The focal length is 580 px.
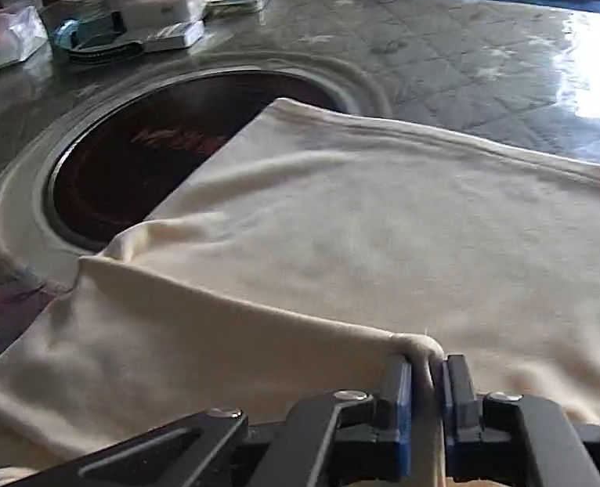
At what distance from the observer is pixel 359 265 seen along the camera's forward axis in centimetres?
28.8

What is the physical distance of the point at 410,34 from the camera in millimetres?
516

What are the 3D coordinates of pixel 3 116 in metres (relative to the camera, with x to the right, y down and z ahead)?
(-0.320, -0.128, 0.545)

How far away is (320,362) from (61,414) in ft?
0.373

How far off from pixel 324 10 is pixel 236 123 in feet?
0.798

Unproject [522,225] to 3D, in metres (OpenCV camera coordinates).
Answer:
(0.116, -0.010, 0.288)

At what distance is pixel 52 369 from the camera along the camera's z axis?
8.78 inches

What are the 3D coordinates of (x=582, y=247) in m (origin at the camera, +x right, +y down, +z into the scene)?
(0.141, 0.002, 0.266)

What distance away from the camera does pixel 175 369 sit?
20.8cm

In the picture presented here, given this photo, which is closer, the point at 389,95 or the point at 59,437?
the point at 59,437

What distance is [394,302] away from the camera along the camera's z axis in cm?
26.5

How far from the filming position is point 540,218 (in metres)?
0.288

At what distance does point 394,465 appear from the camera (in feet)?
0.310

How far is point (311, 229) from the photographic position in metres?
0.316

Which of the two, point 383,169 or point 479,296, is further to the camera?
point 383,169

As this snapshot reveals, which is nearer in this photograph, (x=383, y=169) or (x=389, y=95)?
(x=383, y=169)

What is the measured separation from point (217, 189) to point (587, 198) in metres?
0.222

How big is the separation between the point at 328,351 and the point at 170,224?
0.189 m

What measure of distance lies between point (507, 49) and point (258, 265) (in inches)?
12.50

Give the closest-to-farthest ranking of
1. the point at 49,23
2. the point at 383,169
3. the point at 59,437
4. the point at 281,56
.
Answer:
the point at 59,437, the point at 383,169, the point at 281,56, the point at 49,23

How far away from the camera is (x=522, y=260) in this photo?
26.8 centimetres

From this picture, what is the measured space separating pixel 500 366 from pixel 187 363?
0.126 meters

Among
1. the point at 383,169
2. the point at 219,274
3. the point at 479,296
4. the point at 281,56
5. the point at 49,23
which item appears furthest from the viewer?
the point at 49,23
